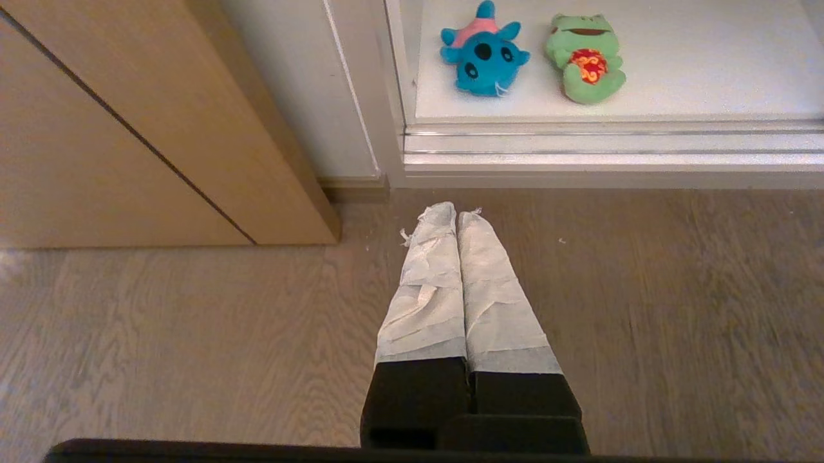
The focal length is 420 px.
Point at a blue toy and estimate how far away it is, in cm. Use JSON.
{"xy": [485, 53], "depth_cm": 79.4}
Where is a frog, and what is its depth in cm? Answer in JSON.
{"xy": [582, 42], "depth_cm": 77.2}
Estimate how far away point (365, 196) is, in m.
0.84
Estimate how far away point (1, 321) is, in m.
0.83
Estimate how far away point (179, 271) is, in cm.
83.7
